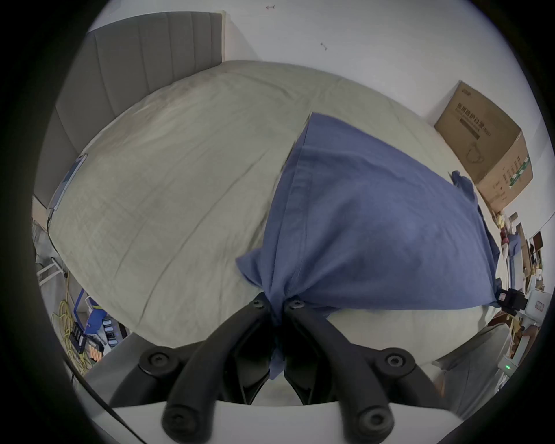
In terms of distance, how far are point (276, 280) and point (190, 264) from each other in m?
0.07

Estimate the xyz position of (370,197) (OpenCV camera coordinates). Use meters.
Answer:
(0.116, -0.031, 0.183)

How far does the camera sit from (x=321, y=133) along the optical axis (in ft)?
0.77

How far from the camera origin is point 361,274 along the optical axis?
5.42 inches

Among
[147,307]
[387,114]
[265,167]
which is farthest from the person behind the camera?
[387,114]

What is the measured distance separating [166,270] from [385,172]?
0.31 metres

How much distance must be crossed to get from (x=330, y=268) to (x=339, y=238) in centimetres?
3.3

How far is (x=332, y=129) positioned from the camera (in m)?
0.25

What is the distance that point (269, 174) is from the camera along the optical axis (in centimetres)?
18.0

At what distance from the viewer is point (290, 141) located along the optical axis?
21.5 cm

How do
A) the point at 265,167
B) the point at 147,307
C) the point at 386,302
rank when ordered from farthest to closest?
the point at 265,167, the point at 386,302, the point at 147,307

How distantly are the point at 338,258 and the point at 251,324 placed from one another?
0.316 feet

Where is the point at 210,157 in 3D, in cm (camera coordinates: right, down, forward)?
(-8.5, -8.2, 18.5)

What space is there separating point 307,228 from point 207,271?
0.315 ft

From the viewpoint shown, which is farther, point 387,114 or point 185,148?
point 387,114

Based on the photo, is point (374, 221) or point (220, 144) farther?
point (220, 144)

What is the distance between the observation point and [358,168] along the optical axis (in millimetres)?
206

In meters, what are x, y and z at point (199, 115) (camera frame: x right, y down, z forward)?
(-0.145, -0.198, 0.238)

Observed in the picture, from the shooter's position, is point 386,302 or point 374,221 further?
point 374,221

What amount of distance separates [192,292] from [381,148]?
358mm

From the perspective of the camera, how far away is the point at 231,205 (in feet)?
0.51

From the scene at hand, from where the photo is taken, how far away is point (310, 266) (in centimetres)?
13.0

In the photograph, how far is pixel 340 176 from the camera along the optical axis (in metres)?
0.19
